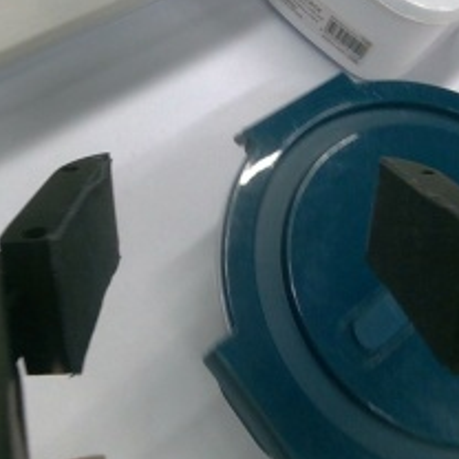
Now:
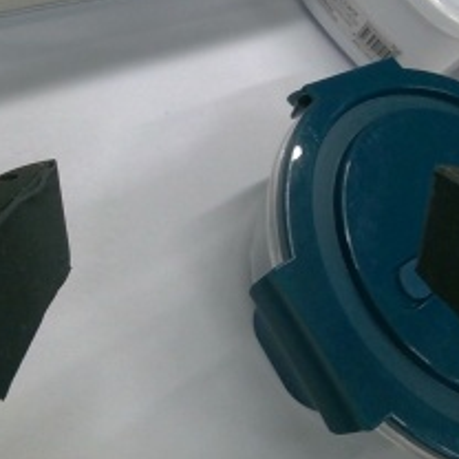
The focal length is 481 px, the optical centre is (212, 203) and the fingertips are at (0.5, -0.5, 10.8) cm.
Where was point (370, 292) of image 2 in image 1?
[321, 351]
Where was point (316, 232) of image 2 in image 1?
[259, 297]
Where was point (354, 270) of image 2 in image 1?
[303, 327]
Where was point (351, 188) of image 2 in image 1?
[298, 236]
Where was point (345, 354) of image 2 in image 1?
[296, 424]
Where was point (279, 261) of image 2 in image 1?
[228, 328]
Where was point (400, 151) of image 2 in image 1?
[354, 181]
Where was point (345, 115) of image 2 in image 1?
[292, 150]
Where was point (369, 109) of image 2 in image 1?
[320, 137]
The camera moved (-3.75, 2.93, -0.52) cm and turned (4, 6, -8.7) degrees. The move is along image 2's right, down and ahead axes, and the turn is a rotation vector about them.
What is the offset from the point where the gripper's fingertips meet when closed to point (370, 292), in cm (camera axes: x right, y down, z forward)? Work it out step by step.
Match in image 1: (321, 351)
Lens distortion: small
Corrected for the turn = (321, 351) rotated by (-4, -6, 8.7) degrees = (245, 397)
Disparity in x = 245 - 370 = -125 px
Pixels from centre = 245 - 212 = 33 px
Depth = (focal length × move right - pixels from centre × move ahead) / disparity = (481 × (-3.75) - 33 × (-0.52)) / (-125) = (-1803.75 - (-17.16)) / (-125) = -1786.59 / (-125) = 14.3 cm
Right of the camera = (x - centre x) × depth / focal length = (370 - 212) × 14.3 / 481 = 4.7 cm
Down from the camera = (y - centre y) × depth / focal length = (292 - 203) × 14.3 / 481 = 2.6 cm
From the fingertips = (right, down, depth) - fingertips = (4.7, 2.6, 14.3) - (0.5, -0.5, 10.8) = (4.2, 3.1, 3.5) cm
Is that point where the fingertips would close? no
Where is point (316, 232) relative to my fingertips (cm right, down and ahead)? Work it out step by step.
Match in image 1: (259, 297)
Lens distortion: small
Corrected for the turn = (259, 297) rotated by (-4, -6, 8.7) degrees = (192, 334)
Disparity in x = 192 - 316 = -124 px
Pixels from centre = 192 - 212 = -20 px
Depth = (focal length × move right - pixels from centre × move ahead) / disparity = (481 × (-3.75) - (-20) × (-0.52)) / (-124) = (-1803.75 - 10.4) / (-124) = -1814.15 / (-124) = 14.6 cm
Right of the camera = (x - centre x) × depth / focal length = (316 - 212) × 14.6 / 481 = 3.2 cm
Down from the camera = (y - centre y) × depth / focal length = (232 - 203) × 14.6 / 481 = 0.9 cm
From the fingertips = (right, down, depth) - fingertips = (3.2, 0.9, 14.6) - (0.5, -0.5, 10.8) = (2.7, 1.4, 3.8) cm
Is that point where the fingertips would close? no
